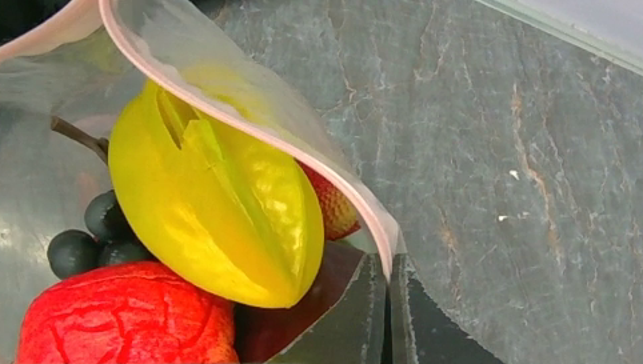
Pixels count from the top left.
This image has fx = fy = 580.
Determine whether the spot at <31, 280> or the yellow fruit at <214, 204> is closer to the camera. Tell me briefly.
The yellow fruit at <214, 204>, by the look of it.
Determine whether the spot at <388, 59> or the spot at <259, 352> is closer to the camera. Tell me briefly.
The spot at <259, 352>, by the look of it.
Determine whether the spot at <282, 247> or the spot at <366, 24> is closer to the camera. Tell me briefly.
The spot at <282, 247>, by the look of it.
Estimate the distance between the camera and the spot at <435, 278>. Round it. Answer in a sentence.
Its depth is about 45 centimetres.
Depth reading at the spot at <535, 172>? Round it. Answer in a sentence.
It's roughly 51 centimetres from the lens.
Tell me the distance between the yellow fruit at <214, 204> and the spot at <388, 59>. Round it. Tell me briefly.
roughly 39 centimetres
